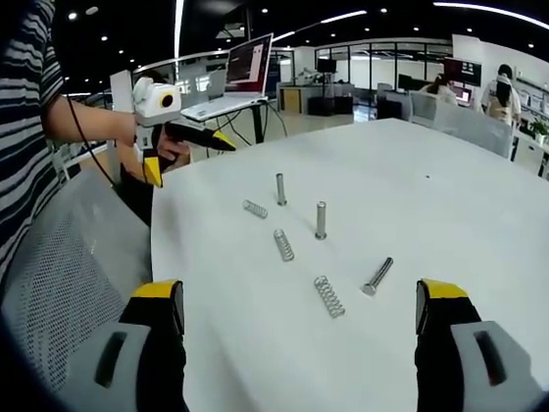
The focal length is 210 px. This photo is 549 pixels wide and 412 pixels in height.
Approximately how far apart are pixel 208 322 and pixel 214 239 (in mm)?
145

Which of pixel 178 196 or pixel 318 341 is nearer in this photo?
pixel 318 341

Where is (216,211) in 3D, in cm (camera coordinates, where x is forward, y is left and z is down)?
(39.2, 11.3, 1.0)

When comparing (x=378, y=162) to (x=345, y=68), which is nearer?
(x=378, y=162)

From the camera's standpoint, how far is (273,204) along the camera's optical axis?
39.2cm

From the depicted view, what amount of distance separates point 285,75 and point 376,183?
222.47 inches

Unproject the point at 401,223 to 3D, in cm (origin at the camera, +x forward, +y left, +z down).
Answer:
(30.1, -21.1, 3.0)

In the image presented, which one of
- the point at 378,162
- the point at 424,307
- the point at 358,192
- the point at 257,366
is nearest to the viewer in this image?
the point at 424,307

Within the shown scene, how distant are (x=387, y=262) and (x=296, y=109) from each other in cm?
502.2

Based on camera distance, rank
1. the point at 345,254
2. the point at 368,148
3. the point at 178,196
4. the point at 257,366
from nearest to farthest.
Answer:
the point at 257,366 < the point at 345,254 < the point at 178,196 < the point at 368,148

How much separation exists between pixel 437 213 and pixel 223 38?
6108 mm

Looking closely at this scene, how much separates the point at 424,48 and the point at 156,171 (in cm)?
565.9

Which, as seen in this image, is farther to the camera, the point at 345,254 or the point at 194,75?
the point at 194,75

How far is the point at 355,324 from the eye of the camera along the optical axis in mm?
178

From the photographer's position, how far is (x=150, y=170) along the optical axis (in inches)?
9.71

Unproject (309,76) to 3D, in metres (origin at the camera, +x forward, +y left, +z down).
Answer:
(4.696, -0.863, -3.448)

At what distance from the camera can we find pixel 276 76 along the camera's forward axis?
4.84 m

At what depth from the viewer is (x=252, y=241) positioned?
31.0 centimetres

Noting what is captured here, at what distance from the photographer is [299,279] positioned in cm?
24.1

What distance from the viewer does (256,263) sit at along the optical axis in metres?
0.27

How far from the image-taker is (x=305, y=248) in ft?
0.94

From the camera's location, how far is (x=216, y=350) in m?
0.17

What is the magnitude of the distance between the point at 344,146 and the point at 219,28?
552.8cm
